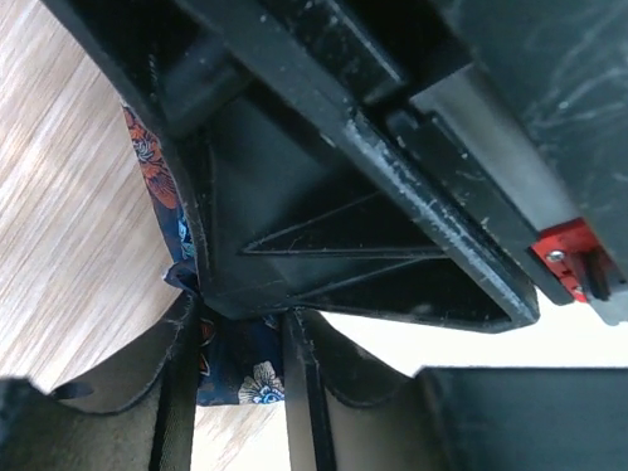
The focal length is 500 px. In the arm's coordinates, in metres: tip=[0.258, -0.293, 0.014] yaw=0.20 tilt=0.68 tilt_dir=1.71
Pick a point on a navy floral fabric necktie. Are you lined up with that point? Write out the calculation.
Navy floral fabric necktie: pixel (242, 351)
Where the gripper would land if it went straight down: (243, 289)
Offset right in the image ≈ -0.001 m
Offset up in the image ≈ -0.011 m
Image right, in the arm's axes = (cos(yaw), sin(yaw)) = (cos(0.20), sin(0.20)) = (0.980, 0.199)
Image up, in the arm's axes = (-sin(yaw), cos(yaw)) = (-0.199, 0.980)
Move = offset right × image right + offset up × image up = -0.001 × (0.980, 0.199) + (-0.011) × (-0.199, 0.980) = (0.001, -0.011) m
Target = tip + move = (0.258, -0.293) + (0.001, -0.011) = (0.259, -0.304) m
Length of the move = √(0.001² + (-0.011)²) = 0.011 m
Lined up (within 0.02 m)? 0.011 < 0.02, so yes
